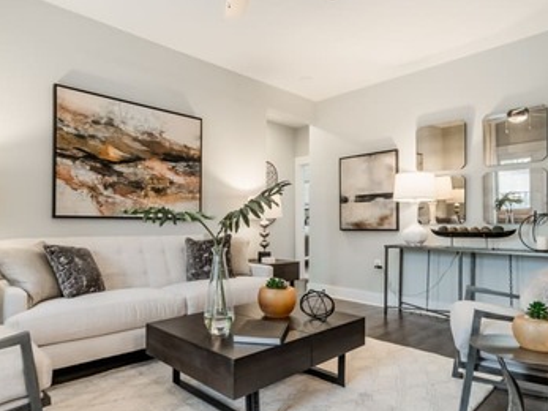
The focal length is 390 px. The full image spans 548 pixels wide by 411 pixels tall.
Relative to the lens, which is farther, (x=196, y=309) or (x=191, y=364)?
(x=196, y=309)

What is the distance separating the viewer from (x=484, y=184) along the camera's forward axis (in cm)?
406

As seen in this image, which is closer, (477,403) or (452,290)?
(477,403)

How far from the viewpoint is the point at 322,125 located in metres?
5.62

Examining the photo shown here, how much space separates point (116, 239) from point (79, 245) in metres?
0.33

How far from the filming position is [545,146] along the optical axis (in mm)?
3687

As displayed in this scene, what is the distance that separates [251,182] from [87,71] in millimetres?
2137

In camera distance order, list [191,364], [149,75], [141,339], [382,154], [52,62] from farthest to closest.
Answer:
[382,154], [149,75], [52,62], [141,339], [191,364]

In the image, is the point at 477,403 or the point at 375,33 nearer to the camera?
the point at 477,403

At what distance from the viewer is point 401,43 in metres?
4.02

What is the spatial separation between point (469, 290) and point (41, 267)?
3021 mm

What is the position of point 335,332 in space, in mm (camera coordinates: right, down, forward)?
(347, 738, 2184)

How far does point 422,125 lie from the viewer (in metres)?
4.54

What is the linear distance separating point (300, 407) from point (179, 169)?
271cm

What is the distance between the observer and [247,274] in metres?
3.84

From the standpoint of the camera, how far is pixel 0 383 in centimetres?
133

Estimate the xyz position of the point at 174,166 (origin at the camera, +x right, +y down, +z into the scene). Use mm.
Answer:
(-1043, -384, 3987)

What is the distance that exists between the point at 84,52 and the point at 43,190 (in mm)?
1279

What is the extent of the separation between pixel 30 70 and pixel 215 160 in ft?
6.33

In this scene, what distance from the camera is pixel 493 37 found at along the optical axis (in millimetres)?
3926

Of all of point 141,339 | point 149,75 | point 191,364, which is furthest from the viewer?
point 149,75

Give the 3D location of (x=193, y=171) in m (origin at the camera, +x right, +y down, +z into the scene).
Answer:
(-0.88, -0.35, 4.15)

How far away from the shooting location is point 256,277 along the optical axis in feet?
12.3
